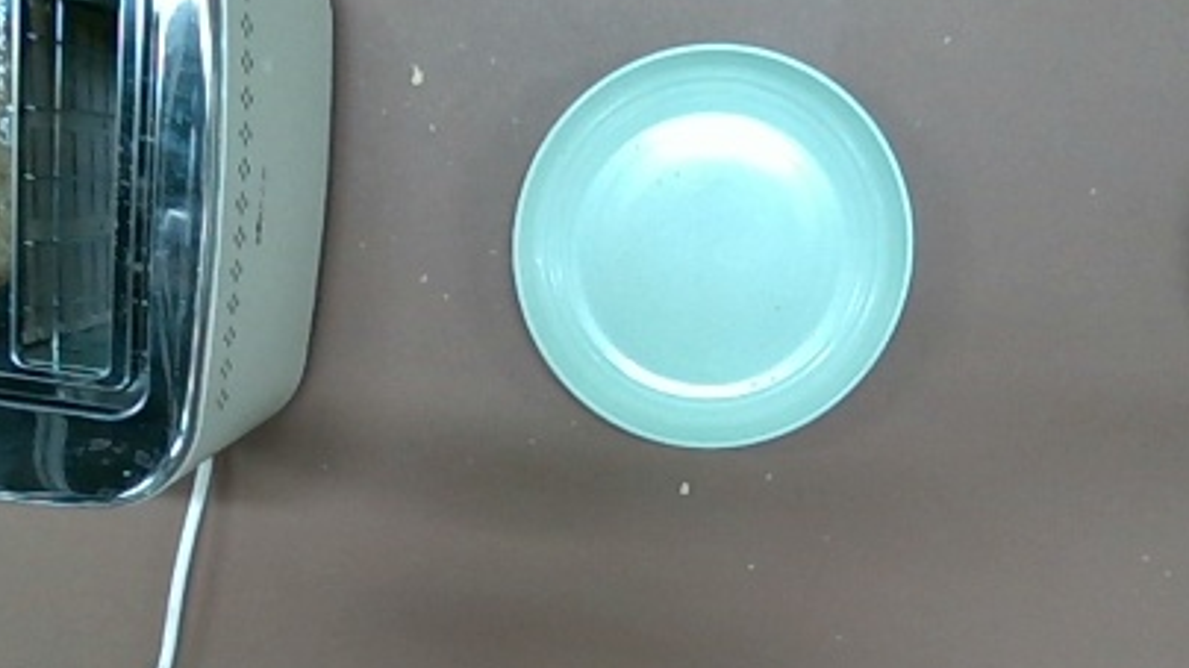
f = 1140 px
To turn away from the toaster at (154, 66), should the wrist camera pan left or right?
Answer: right
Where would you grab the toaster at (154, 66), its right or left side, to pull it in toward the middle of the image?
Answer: right
